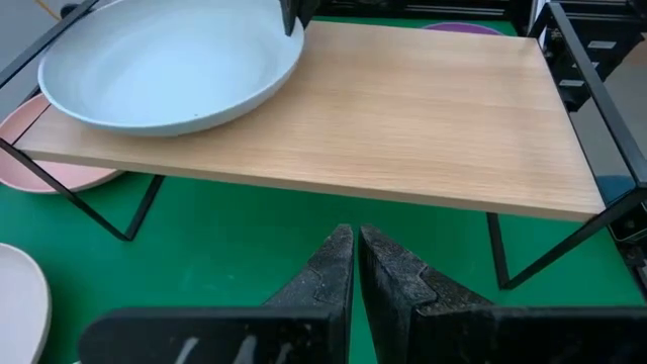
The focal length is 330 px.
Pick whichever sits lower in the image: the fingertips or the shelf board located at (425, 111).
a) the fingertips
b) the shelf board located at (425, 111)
a
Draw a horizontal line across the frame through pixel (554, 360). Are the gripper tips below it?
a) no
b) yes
a
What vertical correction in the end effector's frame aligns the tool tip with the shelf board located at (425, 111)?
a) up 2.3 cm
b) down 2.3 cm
a
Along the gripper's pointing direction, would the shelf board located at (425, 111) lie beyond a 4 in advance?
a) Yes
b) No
a
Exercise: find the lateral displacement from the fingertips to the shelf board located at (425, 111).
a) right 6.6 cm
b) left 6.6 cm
a
